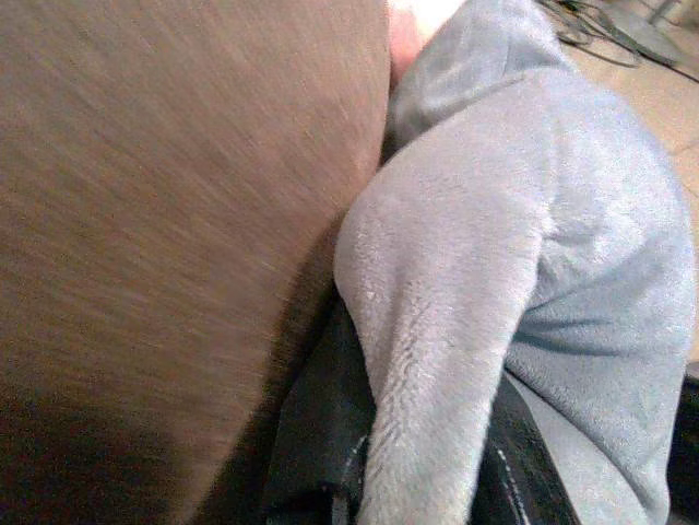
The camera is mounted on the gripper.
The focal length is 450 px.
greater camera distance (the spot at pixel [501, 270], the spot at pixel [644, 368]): the spot at pixel [644, 368]
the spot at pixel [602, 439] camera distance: 97 millimeters
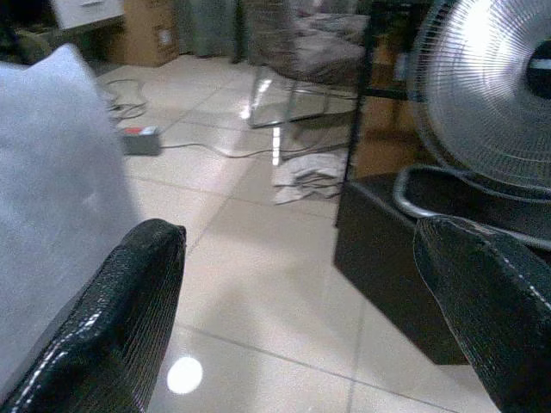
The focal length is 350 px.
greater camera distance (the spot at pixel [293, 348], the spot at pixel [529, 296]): the spot at pixel [293, 348]
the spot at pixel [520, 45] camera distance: 585 millimeters
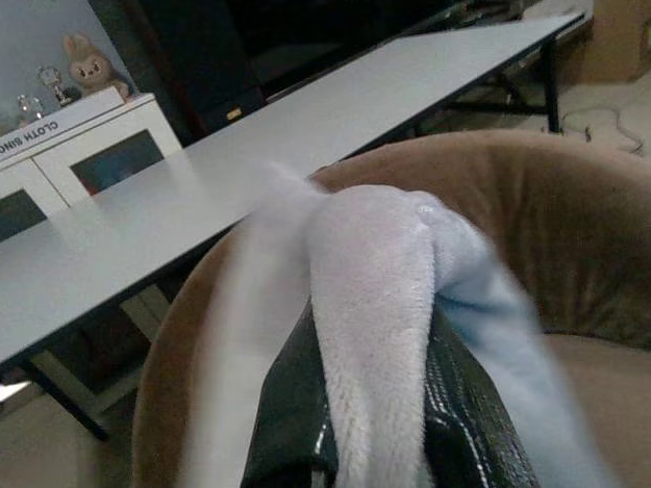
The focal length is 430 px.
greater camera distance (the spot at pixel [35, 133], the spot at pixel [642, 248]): the spot at pixel [35, 133]
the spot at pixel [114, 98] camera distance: 1186 millimeters
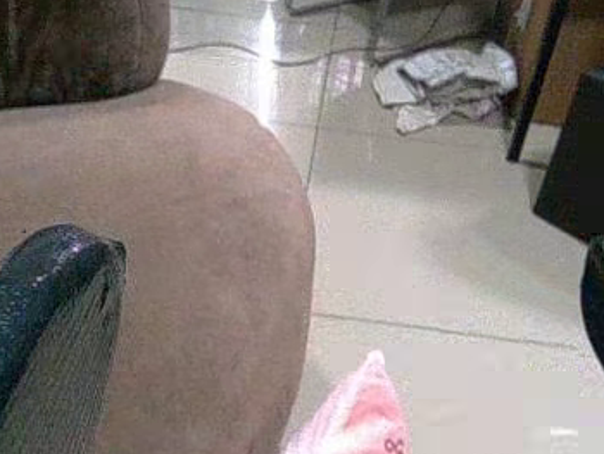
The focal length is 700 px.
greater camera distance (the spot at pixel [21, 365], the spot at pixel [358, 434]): the spot at pixel [358, 434]
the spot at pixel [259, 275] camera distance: 636 millimeters
